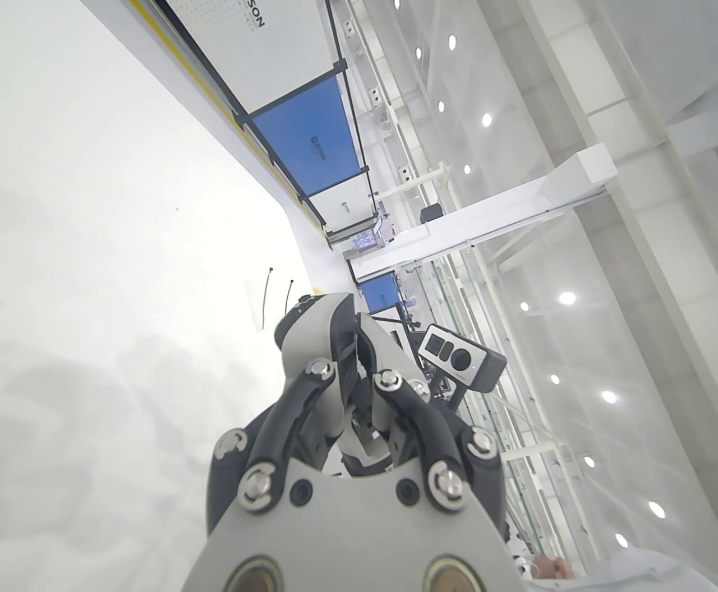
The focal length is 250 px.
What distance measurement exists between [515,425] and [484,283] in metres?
2.551

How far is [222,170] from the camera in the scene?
422 millimetres

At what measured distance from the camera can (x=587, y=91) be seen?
257.3cm

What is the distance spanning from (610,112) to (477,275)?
92.31 inches

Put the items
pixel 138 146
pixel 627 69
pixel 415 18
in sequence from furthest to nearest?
pixel 415 18, pixel 627 69, pixel 138 146

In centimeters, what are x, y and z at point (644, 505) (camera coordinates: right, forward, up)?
(346.0, 293.5, -239.7)

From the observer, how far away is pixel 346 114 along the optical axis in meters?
1.713

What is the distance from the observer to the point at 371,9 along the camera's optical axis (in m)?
3.932

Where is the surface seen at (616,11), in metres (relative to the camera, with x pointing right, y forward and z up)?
(2.489, 2.355, 2.762)

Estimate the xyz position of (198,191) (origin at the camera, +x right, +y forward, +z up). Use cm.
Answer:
(-21.2, 34.3, 15.3)

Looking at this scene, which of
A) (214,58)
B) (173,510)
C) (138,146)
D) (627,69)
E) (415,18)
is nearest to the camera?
(173,510)

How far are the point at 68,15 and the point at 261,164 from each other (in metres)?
1.753

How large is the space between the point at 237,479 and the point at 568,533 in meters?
6.440

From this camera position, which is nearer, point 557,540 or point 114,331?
point 114,331

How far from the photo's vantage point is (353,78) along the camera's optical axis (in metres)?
3.650

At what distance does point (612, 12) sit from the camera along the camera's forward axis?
2.378 meters

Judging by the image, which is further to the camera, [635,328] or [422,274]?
[422,274]

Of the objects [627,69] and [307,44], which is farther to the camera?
[627,69]

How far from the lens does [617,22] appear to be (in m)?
2.378

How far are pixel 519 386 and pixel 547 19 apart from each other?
4.666 metres

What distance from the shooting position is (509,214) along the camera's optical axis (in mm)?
2977

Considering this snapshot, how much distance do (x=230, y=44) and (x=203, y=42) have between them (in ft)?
0.409

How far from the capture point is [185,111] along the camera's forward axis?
0.367 meters
